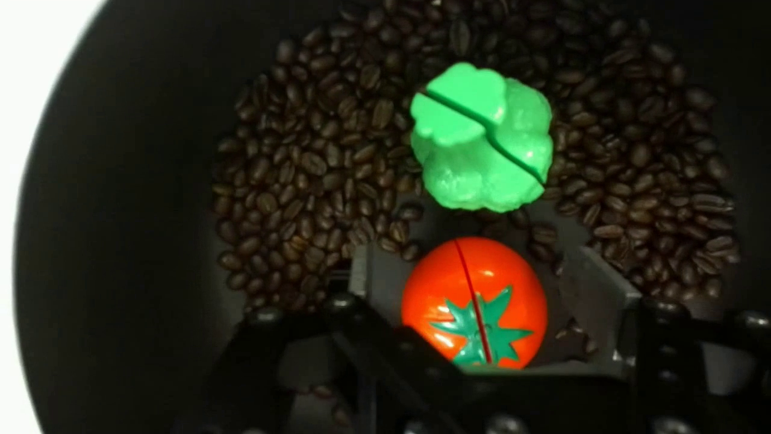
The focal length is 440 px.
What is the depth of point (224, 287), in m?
0.209
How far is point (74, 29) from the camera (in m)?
0.195
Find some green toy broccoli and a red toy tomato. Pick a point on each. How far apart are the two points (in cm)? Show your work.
Green toy broccoli: at (483, 115), depth ≈ 13.1 cm
Red toy tomato: at (474, 299), depth ≈ 16.7 cm
Gap across the image ≈ 6.1 cm
Depth gap = 16.7 − 13.1 = 3.6 cm
Distance = √(gap across the image² + depth gap²) = √(6.1² + 3.6²) = 7.1 cm
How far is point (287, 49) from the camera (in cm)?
17.5
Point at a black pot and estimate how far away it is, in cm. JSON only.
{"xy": [127, 308], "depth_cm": 15.1}
